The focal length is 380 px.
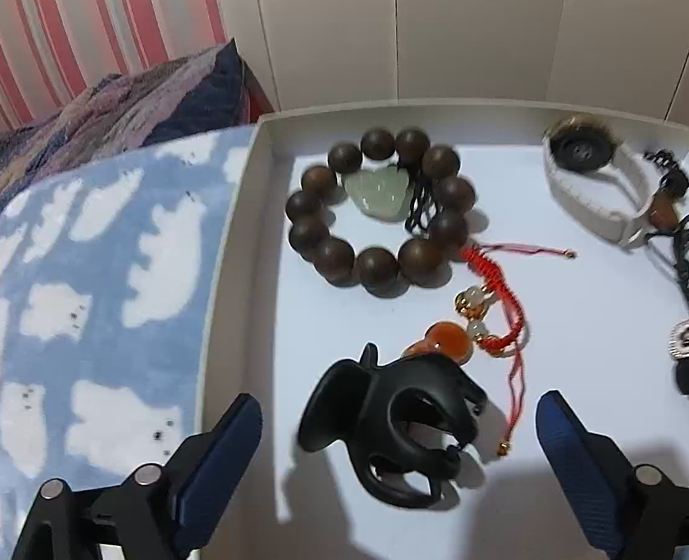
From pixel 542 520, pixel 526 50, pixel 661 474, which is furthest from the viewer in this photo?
pixel 526 50

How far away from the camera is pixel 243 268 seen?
16.3 centimetres

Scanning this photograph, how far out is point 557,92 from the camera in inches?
31.46

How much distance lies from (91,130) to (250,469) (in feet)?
3.66

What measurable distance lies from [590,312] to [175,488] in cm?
17.4

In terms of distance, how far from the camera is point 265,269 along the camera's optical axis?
0.590ft

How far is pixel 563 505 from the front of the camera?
0.10 m

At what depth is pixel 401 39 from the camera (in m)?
0.76

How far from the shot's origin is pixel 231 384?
13.4 centimetres

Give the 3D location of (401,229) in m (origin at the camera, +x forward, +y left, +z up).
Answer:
(0.187, -0.028, 0.025)

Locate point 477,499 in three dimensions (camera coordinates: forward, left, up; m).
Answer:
(0.113, -0.045, -0.079)

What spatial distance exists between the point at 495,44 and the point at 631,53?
0.38 metres

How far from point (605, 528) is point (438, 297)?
120mm

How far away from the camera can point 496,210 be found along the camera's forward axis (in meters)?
0.19

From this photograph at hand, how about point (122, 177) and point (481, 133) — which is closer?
point (481, 133)

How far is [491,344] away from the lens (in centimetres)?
14.1

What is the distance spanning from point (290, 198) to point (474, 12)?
2.681 ft

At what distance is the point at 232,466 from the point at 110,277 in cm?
16.1

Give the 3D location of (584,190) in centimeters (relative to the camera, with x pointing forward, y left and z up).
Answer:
(19.2, -14.2, 5.6)

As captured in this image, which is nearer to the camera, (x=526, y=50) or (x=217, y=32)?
(x=526, y=50)

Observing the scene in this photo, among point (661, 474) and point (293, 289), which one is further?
point (293, 289)

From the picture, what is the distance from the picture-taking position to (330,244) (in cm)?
16.3

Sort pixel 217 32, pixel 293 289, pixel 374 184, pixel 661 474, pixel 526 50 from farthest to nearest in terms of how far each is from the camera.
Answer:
pixel 217 32 → pixel 526 50 → pixel 374 184 → pixel 293 289 → pixel 661 474
